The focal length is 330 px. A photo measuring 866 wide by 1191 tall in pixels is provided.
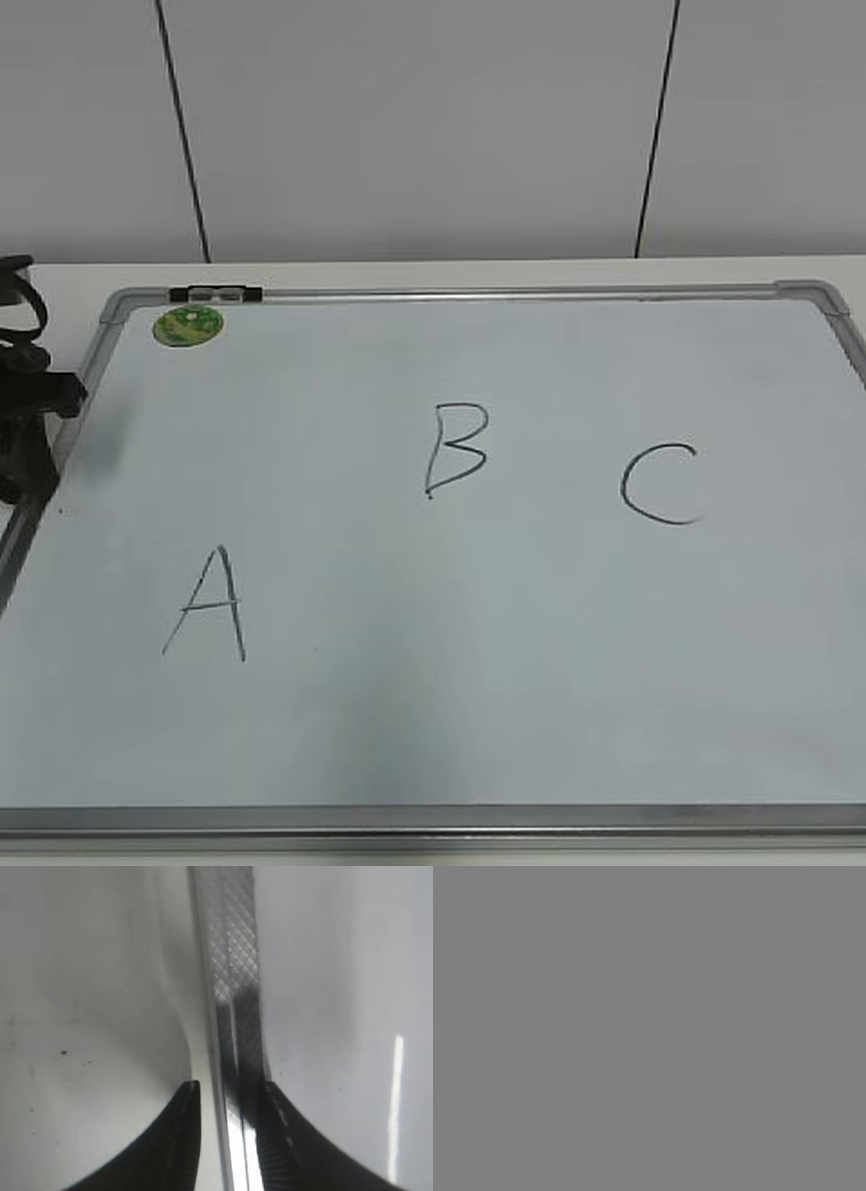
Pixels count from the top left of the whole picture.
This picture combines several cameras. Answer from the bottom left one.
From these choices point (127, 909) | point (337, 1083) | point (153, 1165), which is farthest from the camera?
point (337, 1083)

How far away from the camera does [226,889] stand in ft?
0.332

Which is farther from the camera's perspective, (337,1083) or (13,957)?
(337,1083)

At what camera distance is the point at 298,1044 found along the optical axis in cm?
11.9

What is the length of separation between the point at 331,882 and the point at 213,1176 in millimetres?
117

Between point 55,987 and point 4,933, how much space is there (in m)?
0.022

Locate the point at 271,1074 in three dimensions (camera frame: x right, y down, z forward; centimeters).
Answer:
(2.0, 2.1, 12.1)

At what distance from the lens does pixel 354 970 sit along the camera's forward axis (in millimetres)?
117

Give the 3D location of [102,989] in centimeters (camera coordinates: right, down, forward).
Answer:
(-3.8, -0.9, 11.2)

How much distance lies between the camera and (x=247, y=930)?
0.347ft

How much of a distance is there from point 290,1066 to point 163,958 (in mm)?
59

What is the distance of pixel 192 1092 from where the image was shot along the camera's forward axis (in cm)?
10.5

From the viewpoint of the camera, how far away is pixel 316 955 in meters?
0.112

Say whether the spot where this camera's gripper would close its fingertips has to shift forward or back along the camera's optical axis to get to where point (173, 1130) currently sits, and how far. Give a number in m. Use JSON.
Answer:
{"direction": "back", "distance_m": 0.036}

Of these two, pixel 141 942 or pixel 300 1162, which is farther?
pixel 141 942

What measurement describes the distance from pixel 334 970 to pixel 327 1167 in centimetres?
6.8

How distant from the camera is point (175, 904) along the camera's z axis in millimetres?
104

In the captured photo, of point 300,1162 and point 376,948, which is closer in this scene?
point 300,1162

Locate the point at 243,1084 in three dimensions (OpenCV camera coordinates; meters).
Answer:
(0.010, 0.023, 0.117)

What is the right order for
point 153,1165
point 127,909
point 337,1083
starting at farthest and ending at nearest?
point 337,1083
point 127,909
point 153,1165

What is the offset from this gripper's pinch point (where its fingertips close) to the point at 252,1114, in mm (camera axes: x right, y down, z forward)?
(10, 0, 2)

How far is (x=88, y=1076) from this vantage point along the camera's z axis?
4.71 inches

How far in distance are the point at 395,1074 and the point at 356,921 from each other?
0.204 ft

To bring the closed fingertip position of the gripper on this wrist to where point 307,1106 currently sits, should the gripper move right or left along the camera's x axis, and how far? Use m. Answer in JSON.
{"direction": "right", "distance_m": 0.032}

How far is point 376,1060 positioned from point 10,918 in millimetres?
135

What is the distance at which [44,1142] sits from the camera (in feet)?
0.409

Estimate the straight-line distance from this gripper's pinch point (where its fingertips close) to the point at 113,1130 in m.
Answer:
0.043
